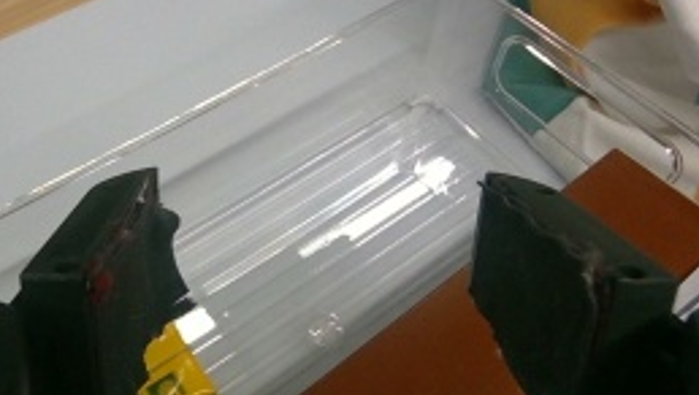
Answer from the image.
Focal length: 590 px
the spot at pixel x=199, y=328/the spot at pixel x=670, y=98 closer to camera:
the spot at pixel x=199, y=328
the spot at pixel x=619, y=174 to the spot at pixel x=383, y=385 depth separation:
0.049 m
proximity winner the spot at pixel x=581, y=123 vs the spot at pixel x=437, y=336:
the spot at pixel x=437, y=336
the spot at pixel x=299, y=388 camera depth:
0.237 m
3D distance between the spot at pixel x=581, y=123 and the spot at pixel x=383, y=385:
0.175 m
